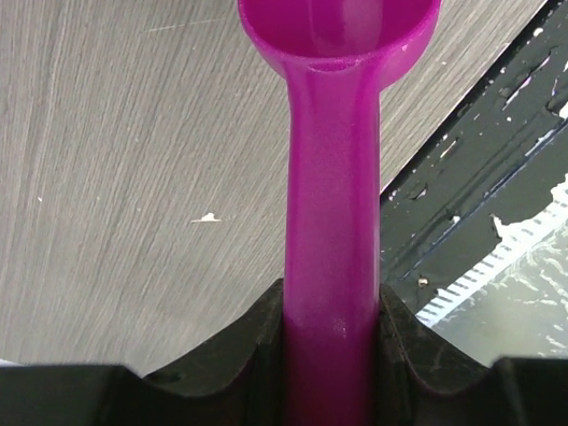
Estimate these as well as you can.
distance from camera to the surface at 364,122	0.114 meters
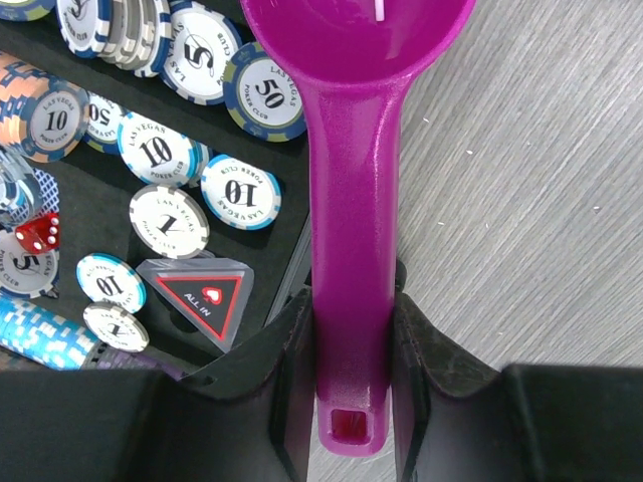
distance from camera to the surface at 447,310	0.265 meters
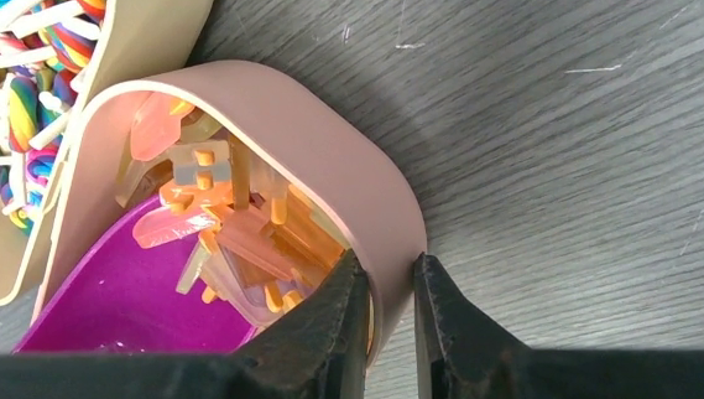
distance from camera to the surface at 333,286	0.116 meters
